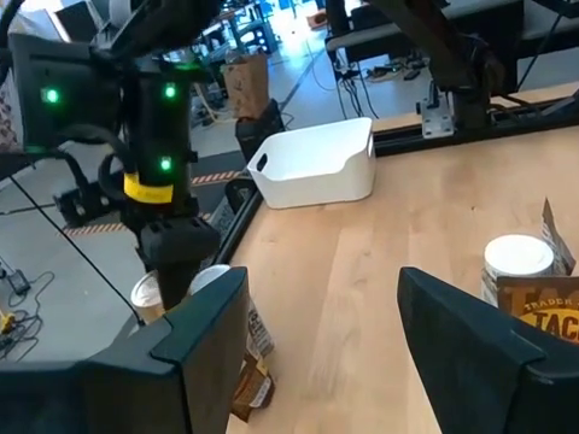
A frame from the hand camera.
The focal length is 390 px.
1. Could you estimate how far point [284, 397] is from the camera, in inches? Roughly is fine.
approx. 14 inches
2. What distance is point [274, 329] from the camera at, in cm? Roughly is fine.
approx. 44 centimetres
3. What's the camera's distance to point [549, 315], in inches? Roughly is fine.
approx. 10 inches
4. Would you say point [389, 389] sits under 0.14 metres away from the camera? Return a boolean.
false
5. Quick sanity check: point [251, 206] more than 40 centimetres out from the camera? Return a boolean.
true
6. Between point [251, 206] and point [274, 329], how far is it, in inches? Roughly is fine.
approx. 11 inches
